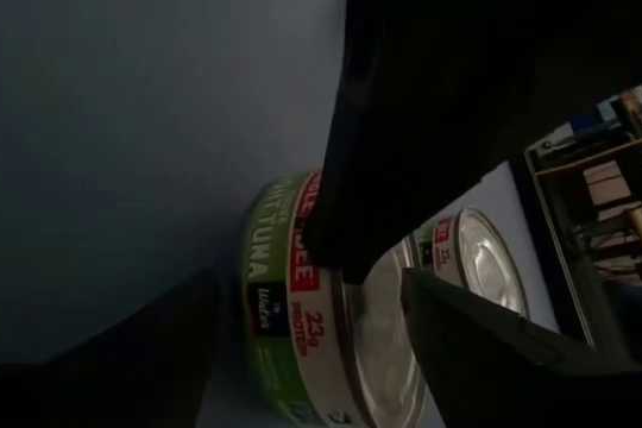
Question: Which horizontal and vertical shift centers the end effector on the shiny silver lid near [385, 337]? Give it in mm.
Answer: 21 millimetres right, then 13 millimetres down.

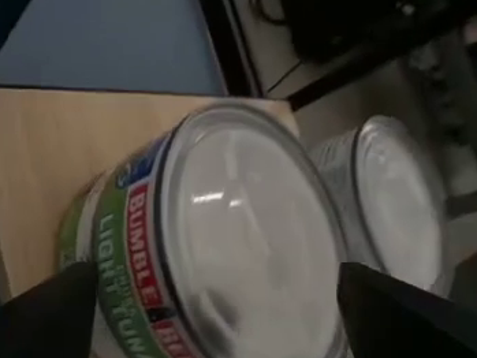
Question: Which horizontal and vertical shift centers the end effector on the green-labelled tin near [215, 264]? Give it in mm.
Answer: 1 millimetre left, then 3 millimetres up.

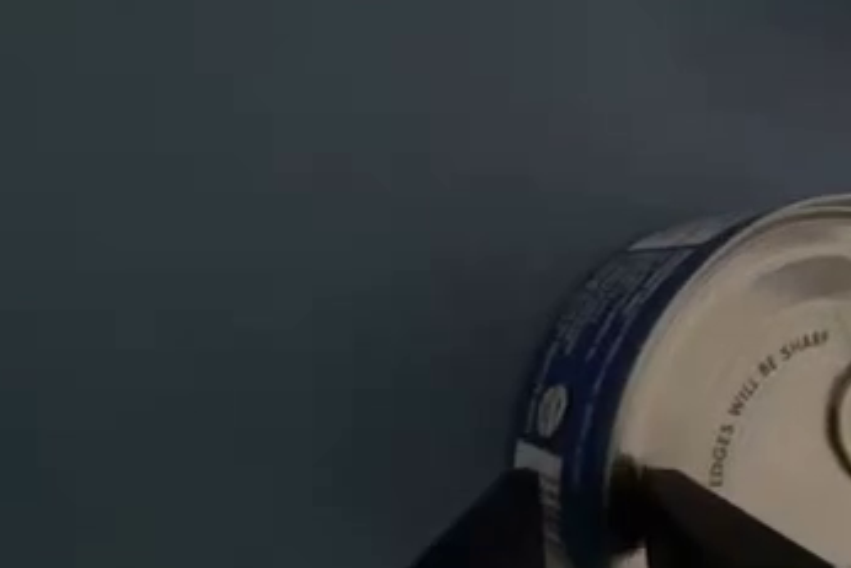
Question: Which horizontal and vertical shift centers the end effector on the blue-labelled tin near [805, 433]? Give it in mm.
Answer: 32 millimetres right, then 6 millimetres up.

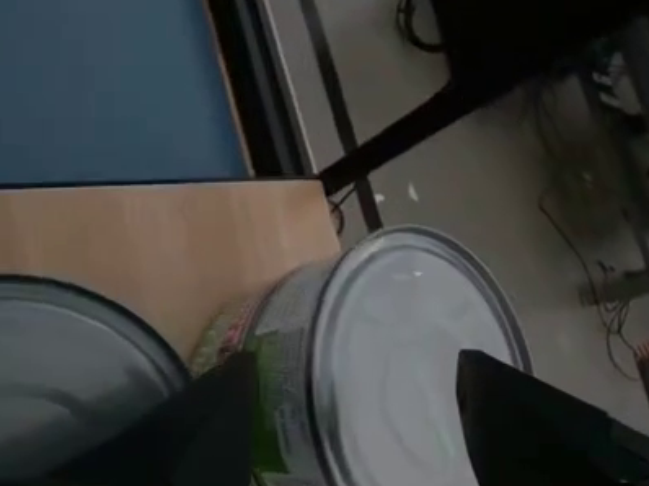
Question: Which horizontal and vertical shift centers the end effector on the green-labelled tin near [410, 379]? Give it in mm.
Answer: 13 millimetres right, then 9 millimetres down.

